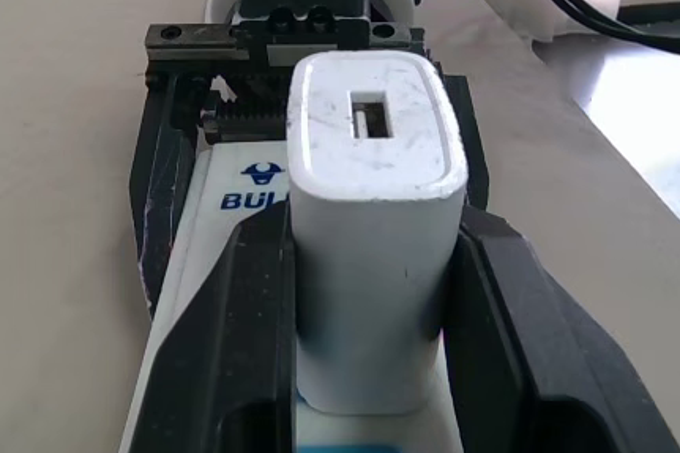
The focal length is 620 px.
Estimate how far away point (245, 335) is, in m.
0.07
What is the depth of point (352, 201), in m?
0.08
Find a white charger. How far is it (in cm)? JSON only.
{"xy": [376, 158], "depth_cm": 8.1}
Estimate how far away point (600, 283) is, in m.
0.17
